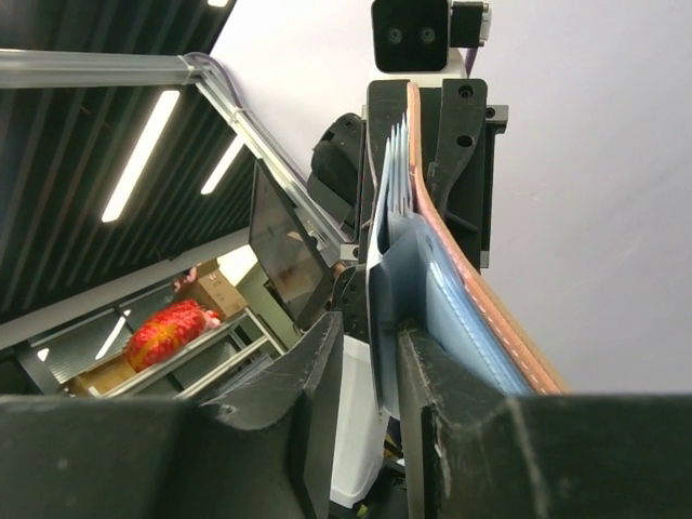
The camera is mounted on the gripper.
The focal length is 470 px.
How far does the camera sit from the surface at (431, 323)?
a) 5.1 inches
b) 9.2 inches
a

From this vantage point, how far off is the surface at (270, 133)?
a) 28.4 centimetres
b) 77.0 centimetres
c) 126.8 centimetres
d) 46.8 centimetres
b

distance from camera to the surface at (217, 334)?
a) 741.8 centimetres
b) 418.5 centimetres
b

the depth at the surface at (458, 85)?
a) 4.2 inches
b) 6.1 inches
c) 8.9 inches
c

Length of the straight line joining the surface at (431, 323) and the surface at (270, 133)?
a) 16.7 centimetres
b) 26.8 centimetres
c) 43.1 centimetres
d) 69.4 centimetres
d

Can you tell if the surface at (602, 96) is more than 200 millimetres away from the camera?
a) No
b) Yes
b

